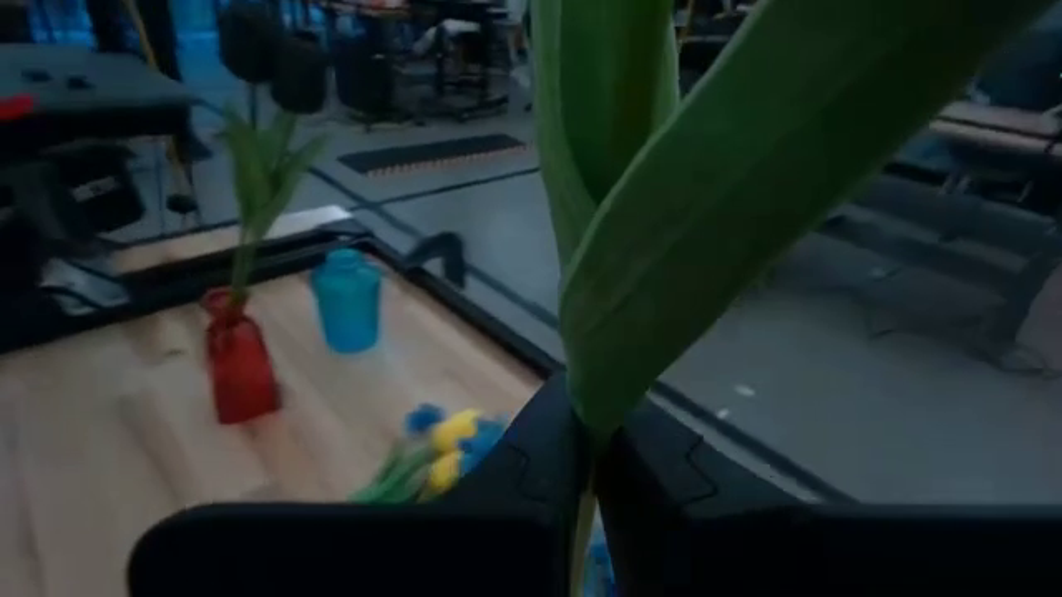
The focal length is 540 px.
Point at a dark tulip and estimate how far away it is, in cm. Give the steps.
Location: (301, 82)
Edge pixels: (275, 71), (325, 74)
Size in pixels = √((325 − 275)² + (74 − 71)²) = 50 px
Actual size ≈ 2.8 cm
Distance = focal length × actual size ÷ size in pixels = 540 × 2.8 ÷ 50 = 30.2 cm
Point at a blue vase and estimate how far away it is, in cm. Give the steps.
Location: (344, 279)
Edge pixels: (345, 249), (345, 352)
Size in pixels = 352 − 249 = 103 px
Actual size ≈ 10.5 cm
Distance = focal length × actual size ÷ size in pixels = 540 × 10.5 ÷ 103 = 55.0 cm
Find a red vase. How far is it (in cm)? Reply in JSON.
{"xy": [238, 355], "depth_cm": 44.2}
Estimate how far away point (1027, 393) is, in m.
1.948
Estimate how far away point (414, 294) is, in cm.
65.9
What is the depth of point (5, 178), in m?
0.328
